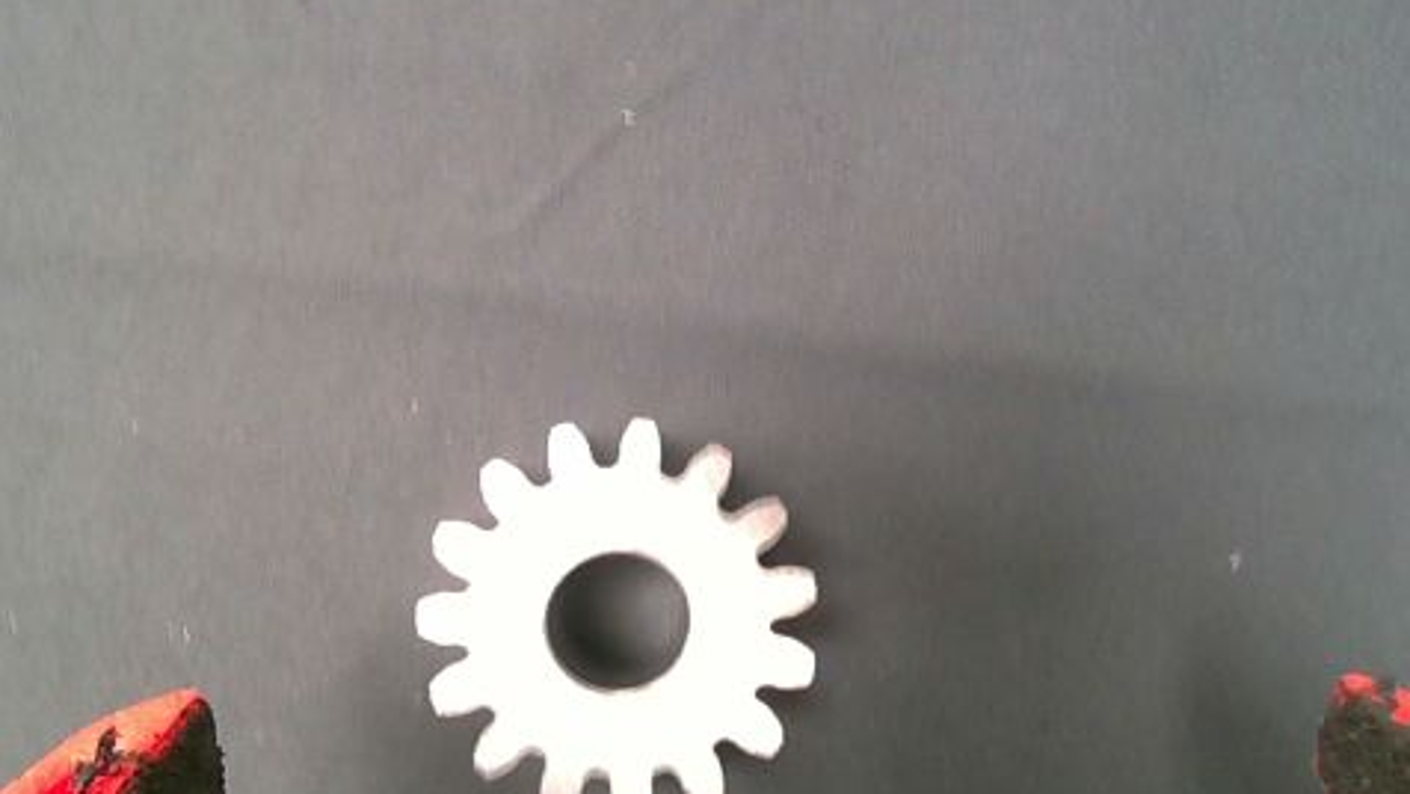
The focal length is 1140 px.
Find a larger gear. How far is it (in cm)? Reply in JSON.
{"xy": [623, 505], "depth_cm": 12.5}
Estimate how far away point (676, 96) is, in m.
0.145
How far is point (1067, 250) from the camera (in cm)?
14.5
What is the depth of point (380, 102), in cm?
14.4
